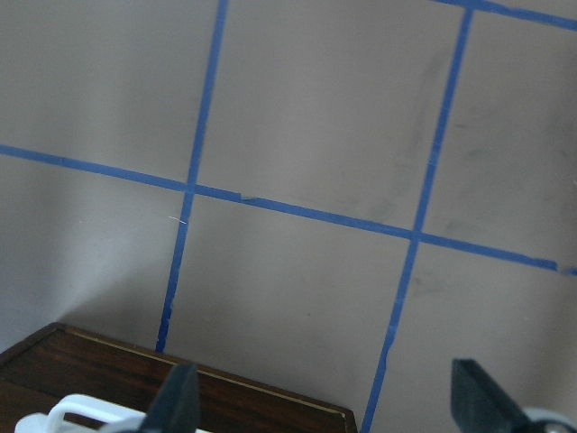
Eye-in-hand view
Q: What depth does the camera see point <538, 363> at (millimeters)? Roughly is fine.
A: ~452 millimetres
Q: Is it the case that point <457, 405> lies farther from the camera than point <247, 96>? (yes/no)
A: No
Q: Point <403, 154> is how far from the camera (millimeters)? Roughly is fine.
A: ~432 millimetres
